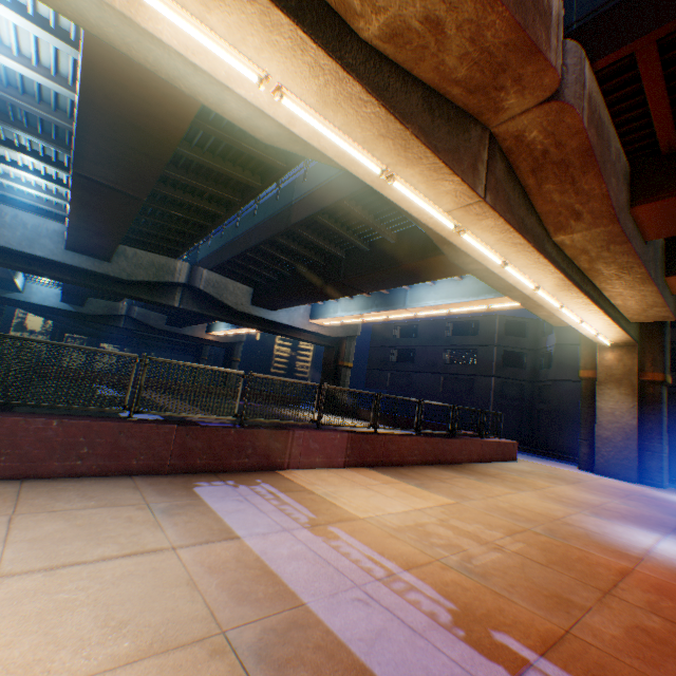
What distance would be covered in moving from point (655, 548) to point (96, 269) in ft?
82.7

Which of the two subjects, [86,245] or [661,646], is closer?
[661,646]

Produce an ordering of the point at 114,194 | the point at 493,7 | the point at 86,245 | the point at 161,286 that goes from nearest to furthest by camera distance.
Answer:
the point at 493,7
the point at 114,194
the point at 86,245
the point at 161,286

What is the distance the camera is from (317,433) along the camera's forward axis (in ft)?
29.1

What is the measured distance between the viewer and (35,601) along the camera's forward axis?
9.07 feet

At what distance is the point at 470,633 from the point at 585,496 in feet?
31.6

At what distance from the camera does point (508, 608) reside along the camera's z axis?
3658 millimetres

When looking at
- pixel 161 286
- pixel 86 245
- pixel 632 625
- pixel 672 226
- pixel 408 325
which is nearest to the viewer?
pixel 632 625

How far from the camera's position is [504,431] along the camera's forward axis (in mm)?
31156

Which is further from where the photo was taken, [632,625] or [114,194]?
[114,194]

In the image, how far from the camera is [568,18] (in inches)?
287

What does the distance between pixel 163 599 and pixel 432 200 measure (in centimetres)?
743

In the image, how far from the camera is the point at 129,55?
541 cm

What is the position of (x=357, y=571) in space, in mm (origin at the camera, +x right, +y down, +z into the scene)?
(229, 2744, 3965)

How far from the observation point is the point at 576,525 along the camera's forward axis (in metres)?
7.12

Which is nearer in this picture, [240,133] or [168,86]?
[168,86]

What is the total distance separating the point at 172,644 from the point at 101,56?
9.24 m

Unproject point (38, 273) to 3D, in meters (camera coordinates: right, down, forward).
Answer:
(-17.01, -3.69, 19.20)

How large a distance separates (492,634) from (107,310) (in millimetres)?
48967

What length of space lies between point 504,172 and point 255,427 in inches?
314

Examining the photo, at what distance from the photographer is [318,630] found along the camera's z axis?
2.91 metres

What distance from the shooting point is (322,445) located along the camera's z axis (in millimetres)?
8969

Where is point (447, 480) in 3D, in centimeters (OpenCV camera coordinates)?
(315, 409, 973)
